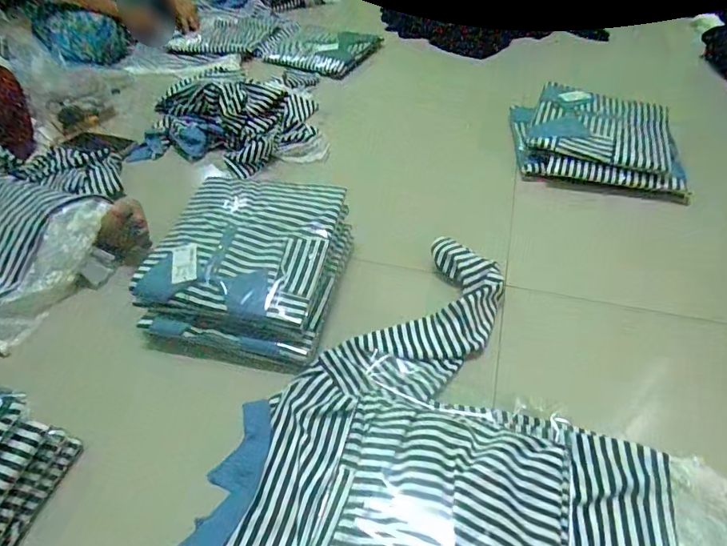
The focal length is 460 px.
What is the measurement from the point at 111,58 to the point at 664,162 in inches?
55.85

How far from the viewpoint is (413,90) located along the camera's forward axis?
1.238 metres

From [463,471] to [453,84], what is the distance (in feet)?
3.348

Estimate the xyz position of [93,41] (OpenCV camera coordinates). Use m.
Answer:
(-0.770, -0.661, 1.321)

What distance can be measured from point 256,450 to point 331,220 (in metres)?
0.356

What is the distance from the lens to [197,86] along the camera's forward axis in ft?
3.498

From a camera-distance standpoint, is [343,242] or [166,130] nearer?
[343,242]

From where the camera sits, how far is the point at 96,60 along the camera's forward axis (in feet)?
4.172

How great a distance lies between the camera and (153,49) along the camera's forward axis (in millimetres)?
1447

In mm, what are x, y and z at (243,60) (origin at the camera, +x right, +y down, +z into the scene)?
(-347, -614, 1338)

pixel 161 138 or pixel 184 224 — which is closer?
pixel 184 224

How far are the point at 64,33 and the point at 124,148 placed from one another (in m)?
0.528

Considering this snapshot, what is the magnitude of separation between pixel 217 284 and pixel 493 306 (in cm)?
41.7

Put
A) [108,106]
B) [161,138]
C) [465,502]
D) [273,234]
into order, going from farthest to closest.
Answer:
[108,106]
[161,138]
[273,234]
[465,502]

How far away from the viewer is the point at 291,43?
55.44 inches

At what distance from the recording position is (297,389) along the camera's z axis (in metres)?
0.644

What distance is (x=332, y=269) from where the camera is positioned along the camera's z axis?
747mm

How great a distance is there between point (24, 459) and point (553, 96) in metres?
1.131

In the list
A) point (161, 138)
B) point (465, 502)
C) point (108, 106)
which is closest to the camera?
point (465, 502)

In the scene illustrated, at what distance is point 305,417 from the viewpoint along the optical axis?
62.0 centimetres

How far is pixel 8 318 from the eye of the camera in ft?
2.423

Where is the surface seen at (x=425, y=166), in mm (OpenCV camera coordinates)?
(140, -241, 1053)

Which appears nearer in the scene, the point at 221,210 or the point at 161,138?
the point at 221,210
